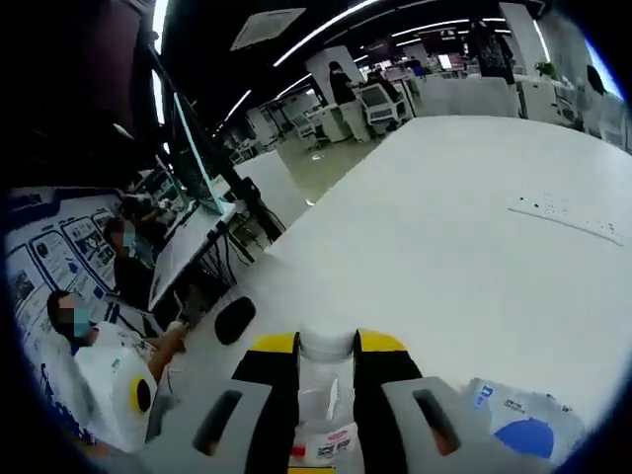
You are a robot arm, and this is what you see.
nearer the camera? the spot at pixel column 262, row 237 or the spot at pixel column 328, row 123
It's the spot at pixel column 262, row 237.
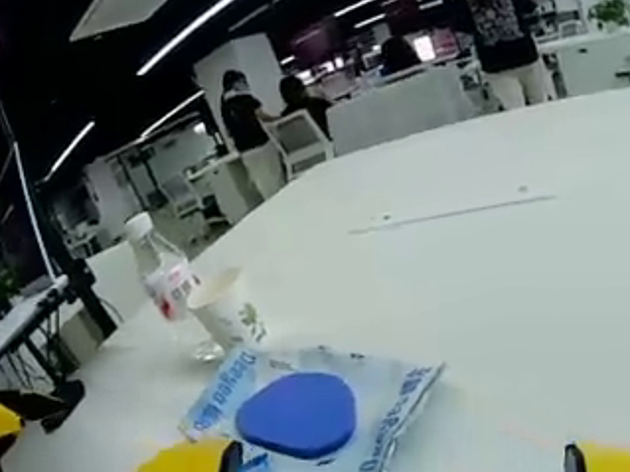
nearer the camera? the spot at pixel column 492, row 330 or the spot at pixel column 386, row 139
It's the spot at pixel column 492, row 330.
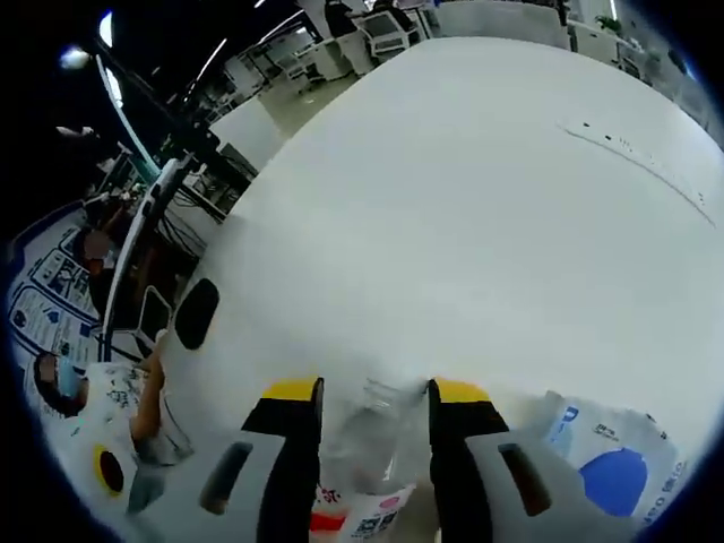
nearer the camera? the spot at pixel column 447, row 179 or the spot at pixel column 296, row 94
It's the spot at pixel column 447, row 179.
